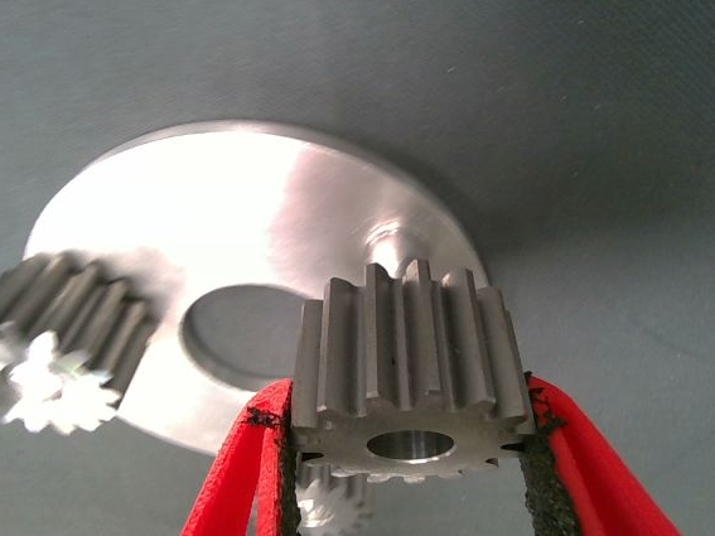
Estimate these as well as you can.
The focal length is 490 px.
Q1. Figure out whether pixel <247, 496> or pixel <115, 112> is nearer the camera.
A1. Pixel <247, 496>

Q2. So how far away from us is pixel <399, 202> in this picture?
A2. 11.7 centimeters

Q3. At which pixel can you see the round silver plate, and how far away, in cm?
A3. <245, 279>, 13.2 centimeters

